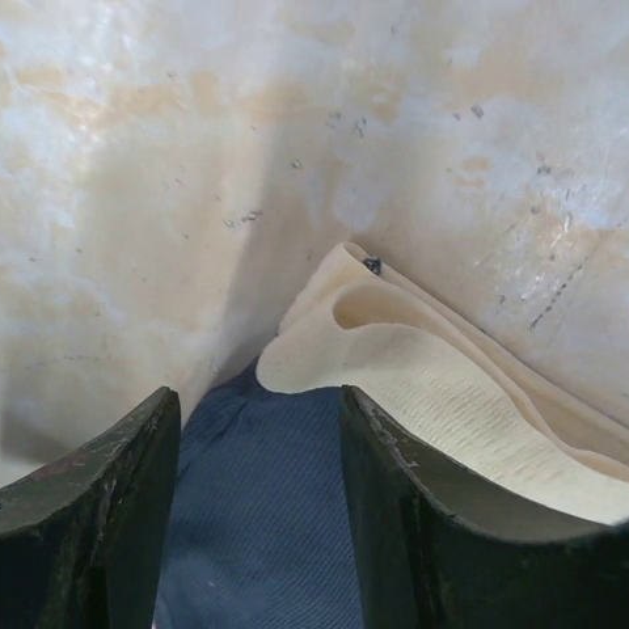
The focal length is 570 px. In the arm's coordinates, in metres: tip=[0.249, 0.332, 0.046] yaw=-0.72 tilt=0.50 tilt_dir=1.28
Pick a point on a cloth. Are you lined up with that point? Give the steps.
Cloth: at (256, 557)
Going straight down, the gripper lands at: (274, 364)
Error right in the image ~ -0.009 m
Error up in the image ~ -0.090 m
Image right, in the arm's axes = (cos(yaw), sin(yaw)) = (cos(-0.72), sin(-0.72)) = (0.752, -0.659)
Image up, in the arm's axes = (-sin(yaw), cos(yaw)) = (0.659, 0.752)
Move = error right * image right + error up * image up = -0.009 * (0.752, -0.659) + (-0.090) * (0.659, 0.752) = (-0.066, -0.062) m
Goal = tip + move = (0.249, 0.332) + (-0.066, -0.062) = (0.183, 0.270) m
Length of the move = sqrt((-0.066)**2 + (-0.062)**2) = 0.091 m
Lined up (within 0.02 m)? 0.091 >= 0.02, so no
